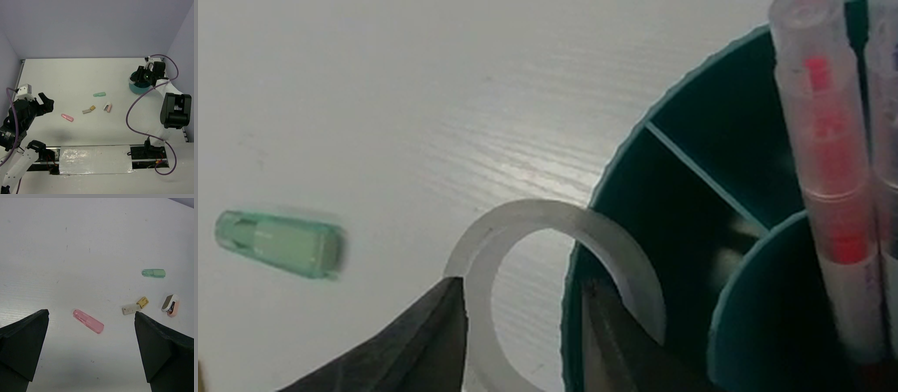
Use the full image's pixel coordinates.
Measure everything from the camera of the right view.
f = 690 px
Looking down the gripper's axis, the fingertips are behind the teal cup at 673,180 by 3.8 centimeters.
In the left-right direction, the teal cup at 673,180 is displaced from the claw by 3.8 centimeters to the right.
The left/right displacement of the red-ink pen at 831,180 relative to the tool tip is 4.6 centimeters to the right.
